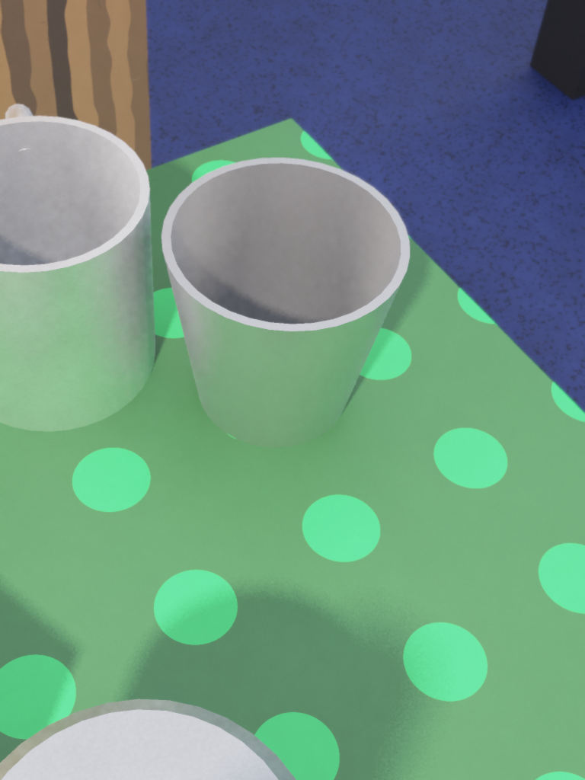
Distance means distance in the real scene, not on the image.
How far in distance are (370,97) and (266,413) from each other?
5.543 feet

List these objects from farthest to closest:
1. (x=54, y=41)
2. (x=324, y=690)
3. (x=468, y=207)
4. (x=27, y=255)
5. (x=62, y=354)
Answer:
(x=468, y=207) > (x=54, y=41) > (x=27, y=255) > (x=62, y=354) > (x=324, y=690)

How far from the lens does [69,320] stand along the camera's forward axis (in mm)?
366

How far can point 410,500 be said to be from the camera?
0.401 metres

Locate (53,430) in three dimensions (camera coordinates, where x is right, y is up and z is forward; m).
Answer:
(-0.087, -0.015, 0.408)

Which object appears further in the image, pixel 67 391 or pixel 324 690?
pixel 67 391

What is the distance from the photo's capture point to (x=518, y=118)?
6.500 ft

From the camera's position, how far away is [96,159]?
0.398 meters

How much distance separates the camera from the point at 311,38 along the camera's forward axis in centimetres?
208.9

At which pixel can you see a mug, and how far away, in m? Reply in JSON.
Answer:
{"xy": [81, 302], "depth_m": 0.362}

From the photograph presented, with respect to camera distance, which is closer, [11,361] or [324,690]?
[324,690]

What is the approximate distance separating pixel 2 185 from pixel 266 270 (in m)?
0.101

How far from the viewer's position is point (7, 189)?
409mm

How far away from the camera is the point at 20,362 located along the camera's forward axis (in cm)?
37.8

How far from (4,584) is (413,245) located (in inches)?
8.88

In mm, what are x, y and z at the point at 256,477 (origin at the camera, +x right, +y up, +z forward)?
(-13, -31, 402)

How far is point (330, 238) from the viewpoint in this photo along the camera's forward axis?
0.407 m

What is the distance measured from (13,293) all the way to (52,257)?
0.092 metres
